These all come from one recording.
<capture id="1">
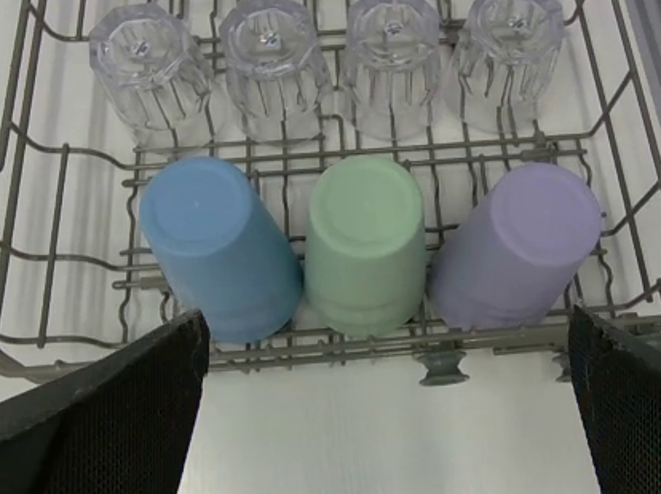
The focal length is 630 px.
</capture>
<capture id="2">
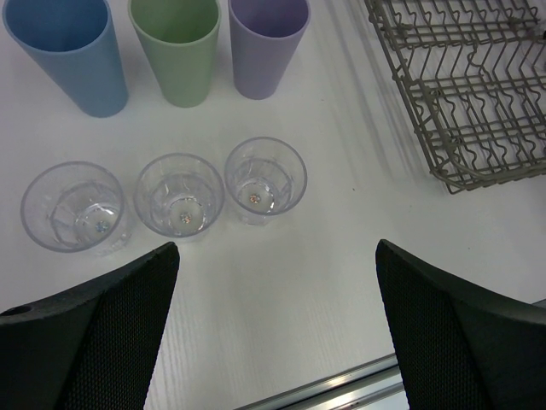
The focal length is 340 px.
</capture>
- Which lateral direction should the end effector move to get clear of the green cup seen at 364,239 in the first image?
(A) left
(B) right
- B
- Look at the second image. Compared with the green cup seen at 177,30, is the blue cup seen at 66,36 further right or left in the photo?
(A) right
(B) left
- B
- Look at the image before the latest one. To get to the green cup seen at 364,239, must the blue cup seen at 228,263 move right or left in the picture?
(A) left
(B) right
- B
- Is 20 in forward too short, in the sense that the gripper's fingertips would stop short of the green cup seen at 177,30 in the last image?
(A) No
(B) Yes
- A
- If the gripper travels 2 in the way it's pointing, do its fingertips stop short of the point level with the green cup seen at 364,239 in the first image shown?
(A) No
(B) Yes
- B
